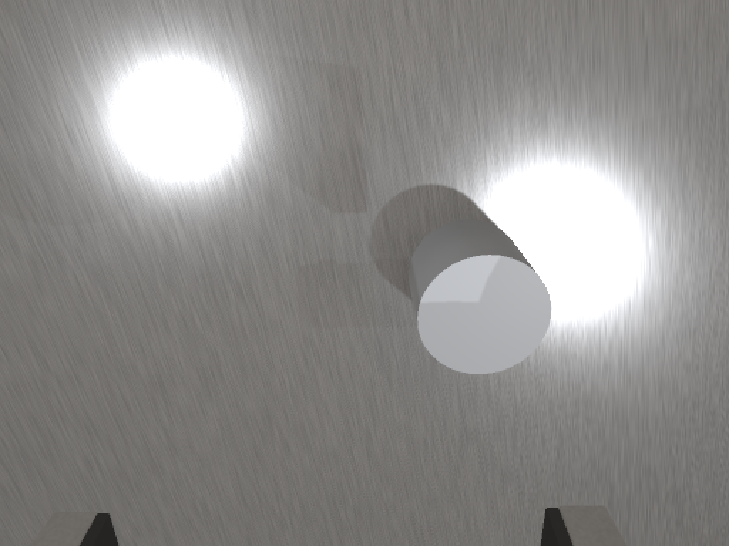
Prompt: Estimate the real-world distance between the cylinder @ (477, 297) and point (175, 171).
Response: 10.2 centimeters

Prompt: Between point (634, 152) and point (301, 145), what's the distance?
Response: 10.5 centimeters

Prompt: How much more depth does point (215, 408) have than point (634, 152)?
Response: 3.7 centimeters

